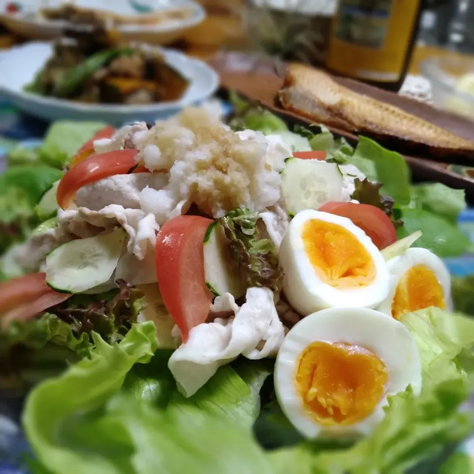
As the crow flies, the egg white at (352, 334) to the soft-boiled egg at (343, 371) is 1.5 cm.
The depth at the egg white at (352, 334) is 24.8 cm.
The depth of point (354, 101) exceeds that of point (292, 316) by 11.3 cm.
Seen from the camera, the soft-boiled egg at (343, 371) lies at a depth of 23.8 cm.
